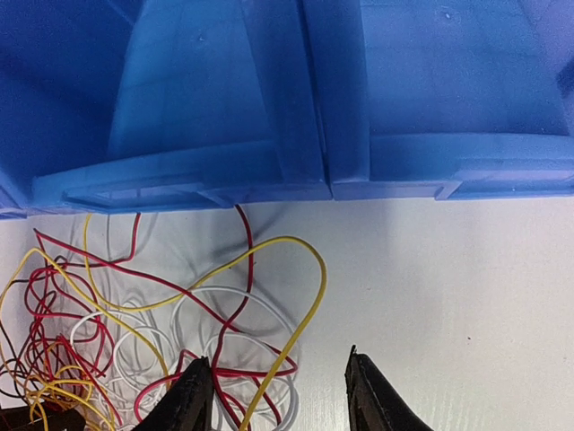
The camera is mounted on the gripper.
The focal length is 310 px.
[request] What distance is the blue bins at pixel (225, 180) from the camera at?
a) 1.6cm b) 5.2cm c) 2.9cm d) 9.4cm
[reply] d)
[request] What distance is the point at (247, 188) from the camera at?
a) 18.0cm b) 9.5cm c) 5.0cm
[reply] b)
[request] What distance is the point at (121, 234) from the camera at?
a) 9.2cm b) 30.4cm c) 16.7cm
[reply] c)
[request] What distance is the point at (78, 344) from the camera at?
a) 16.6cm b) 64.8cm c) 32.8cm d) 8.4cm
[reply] a)
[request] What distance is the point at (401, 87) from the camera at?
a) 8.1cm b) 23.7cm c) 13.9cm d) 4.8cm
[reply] c)
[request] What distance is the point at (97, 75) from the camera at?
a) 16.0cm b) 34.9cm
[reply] a)
